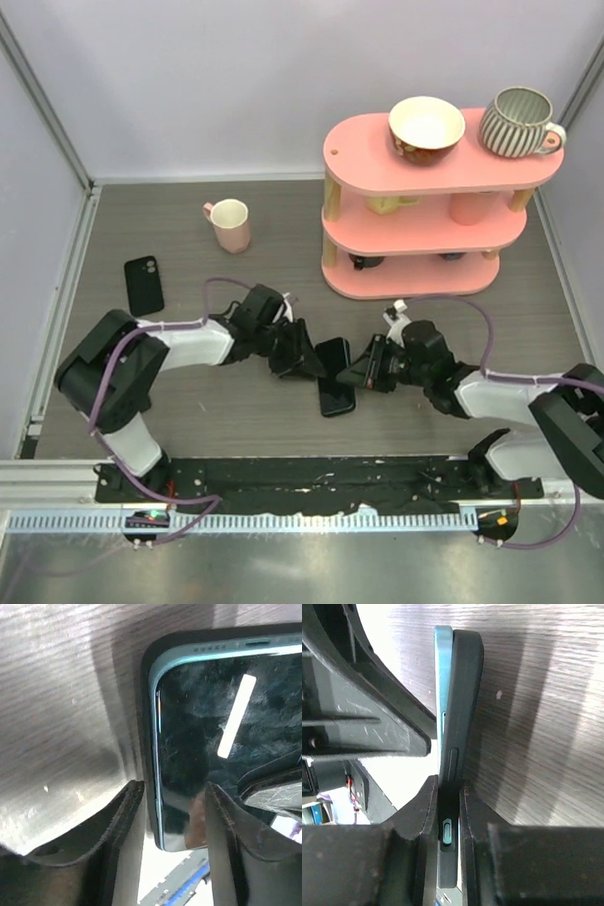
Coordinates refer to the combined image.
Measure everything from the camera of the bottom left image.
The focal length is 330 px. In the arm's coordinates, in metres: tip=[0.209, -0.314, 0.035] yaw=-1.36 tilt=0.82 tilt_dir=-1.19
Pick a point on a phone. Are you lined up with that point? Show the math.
Phone: at (247, 736)
Going straight down, the gripper lands at: (174, 787)
Gap right in the picture ≈ 0.024 m
Gap up in the picture ≈ 0.027 m
Picture right, in the arm's axes = (cos(yaw), sin(yaw)) = (cos(-1.36), sin(-1.36)) = (0.209, -0.978)
Picture up, in the arm's axes = (-sin(yaw), cos(yaw)) = (0.978, 0.209)
Move = gap right * picture right + gap up * picture up = 0.024 * (0.209, -0.978) + 0.027 * (0.978, 0.209) = (0.031, -0.018) m
New position = tip + move = (0.209, -0.314) + (0.031, -0.018) = (0.240, -0.332) m
Length of the move = sqrt(0.031^2 + (-0.018)^2) = 0.036 m
Lined up (within 0.02 m)? 0.036 >= 0.02, so no
